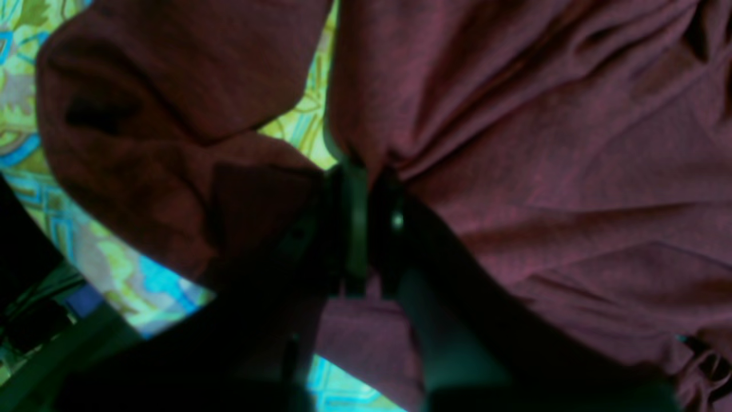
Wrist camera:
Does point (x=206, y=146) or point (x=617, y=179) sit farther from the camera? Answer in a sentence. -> Point (x=617, y=179) is the more distant one.
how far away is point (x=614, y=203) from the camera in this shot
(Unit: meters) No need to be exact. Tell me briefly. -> Roughly 0.13 m.
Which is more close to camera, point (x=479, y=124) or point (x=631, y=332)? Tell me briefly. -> Looks like point (x=479, y=124).
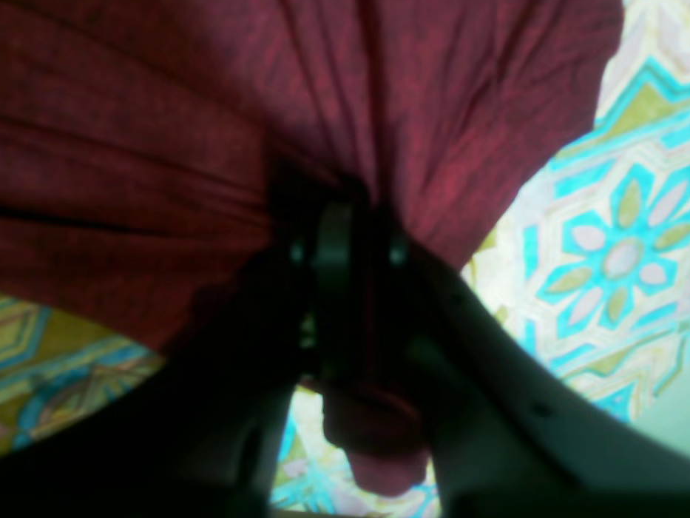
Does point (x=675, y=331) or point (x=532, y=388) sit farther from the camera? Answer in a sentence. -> Point (x=675, y=331) is the more distant one.
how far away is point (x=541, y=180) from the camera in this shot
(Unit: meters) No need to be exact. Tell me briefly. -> Roughly 0.12 m.
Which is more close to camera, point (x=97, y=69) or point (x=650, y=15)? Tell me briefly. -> Looks like point (x=97, y=69).
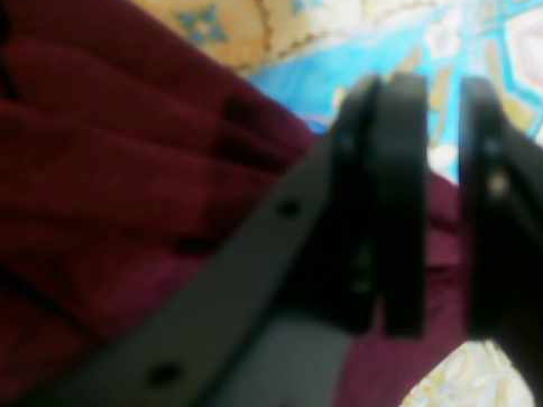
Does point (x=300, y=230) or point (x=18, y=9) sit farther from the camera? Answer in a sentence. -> Point (x=18, y=9) is the more distant one.
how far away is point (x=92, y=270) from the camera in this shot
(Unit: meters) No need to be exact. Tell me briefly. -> Roughly 0.16 m.
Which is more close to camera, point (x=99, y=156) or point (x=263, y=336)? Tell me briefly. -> Looks like point (x=263, y=336).
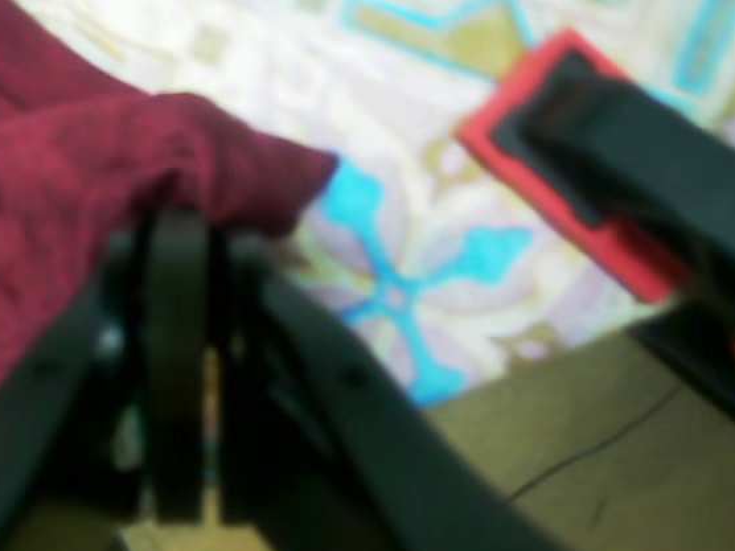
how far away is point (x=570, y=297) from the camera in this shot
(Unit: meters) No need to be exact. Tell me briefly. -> Roughly 0.17 m.
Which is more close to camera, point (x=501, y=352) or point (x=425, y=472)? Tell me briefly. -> Looks like point (x=425, y=472).
